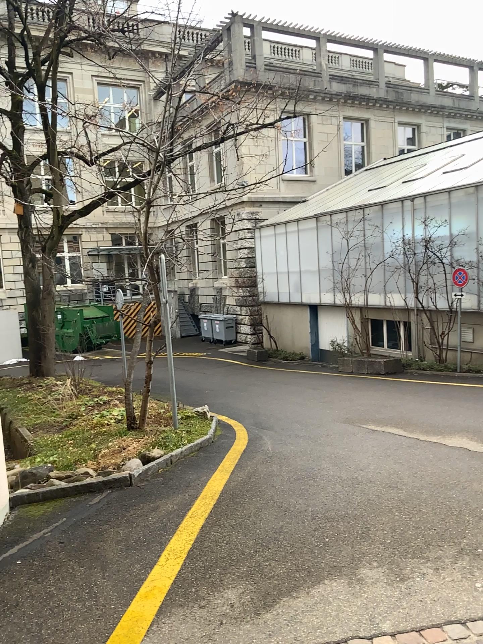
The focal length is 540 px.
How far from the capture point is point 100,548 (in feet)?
10.8

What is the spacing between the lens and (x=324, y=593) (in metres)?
2.68

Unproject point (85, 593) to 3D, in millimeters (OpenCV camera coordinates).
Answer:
(-804, 1447, 2779)

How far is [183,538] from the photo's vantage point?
3346 mm

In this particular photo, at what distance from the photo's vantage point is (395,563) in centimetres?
296

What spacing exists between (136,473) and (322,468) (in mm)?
1647

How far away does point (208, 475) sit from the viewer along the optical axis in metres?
4.62

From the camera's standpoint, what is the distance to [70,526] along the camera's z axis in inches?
144

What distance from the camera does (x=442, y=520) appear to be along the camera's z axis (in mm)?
3531

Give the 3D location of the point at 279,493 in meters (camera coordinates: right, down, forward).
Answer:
(0.30, 1.40, 4.20)

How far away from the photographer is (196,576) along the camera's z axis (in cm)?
291

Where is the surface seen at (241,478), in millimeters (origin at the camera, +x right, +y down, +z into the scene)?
(9, 1416, 4648)

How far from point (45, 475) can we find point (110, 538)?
1.37 meters

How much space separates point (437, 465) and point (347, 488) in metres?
1.01

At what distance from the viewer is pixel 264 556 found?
312cm
